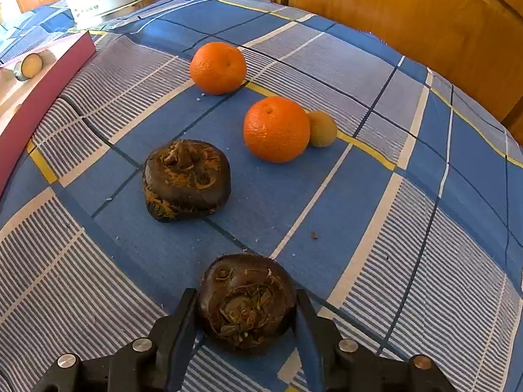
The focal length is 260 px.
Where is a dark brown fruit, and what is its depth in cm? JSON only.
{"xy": [245, 302], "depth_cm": 10.0}
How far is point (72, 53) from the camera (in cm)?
17.1
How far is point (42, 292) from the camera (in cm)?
11.2
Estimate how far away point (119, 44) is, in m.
0.20
